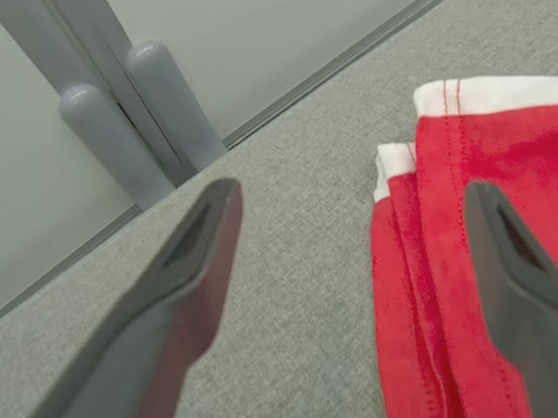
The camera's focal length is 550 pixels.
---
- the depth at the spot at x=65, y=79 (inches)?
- 17.5 inches
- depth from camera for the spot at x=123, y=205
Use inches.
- 22.0 inches
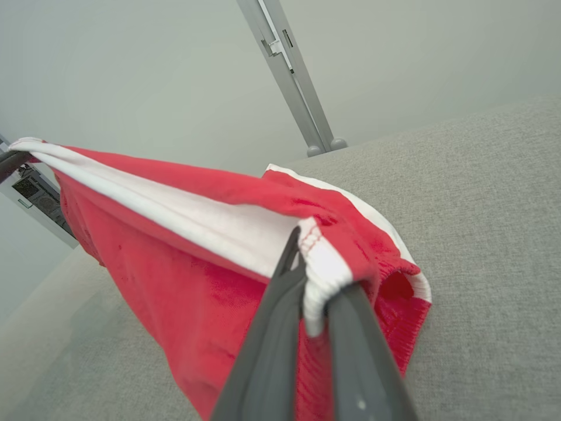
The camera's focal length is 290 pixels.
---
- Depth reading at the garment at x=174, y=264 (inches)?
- 6.6 inches
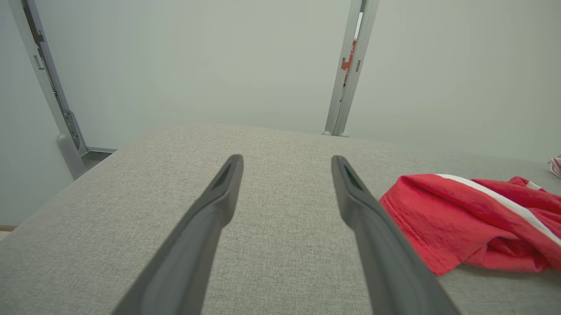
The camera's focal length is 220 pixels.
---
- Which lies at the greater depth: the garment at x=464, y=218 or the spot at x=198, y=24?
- the spot at x=198, y=24
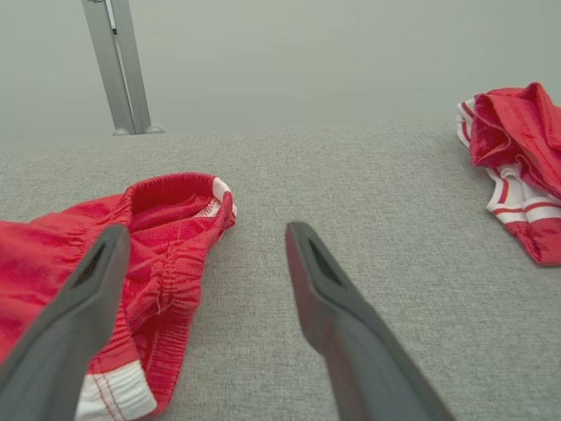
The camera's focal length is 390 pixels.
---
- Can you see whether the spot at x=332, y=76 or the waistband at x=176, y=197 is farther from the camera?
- the spot at x=332, y=76
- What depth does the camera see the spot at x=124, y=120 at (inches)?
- 28.1 inches
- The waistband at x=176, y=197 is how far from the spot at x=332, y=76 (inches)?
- 20.7 inches
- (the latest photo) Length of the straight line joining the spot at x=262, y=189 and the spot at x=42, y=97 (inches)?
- 23.3 inches
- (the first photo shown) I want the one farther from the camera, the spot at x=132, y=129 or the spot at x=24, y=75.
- the spot at x=132, y=129
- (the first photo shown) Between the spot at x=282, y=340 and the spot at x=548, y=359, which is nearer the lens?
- the spot at x=548, y=359
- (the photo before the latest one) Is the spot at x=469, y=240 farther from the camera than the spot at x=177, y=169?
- no
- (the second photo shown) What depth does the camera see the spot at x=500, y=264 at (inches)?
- 6.4 inches
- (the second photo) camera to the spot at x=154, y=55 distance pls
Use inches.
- 27.3 inches
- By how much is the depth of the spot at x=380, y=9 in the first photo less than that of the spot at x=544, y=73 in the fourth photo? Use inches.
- 6.0 inches
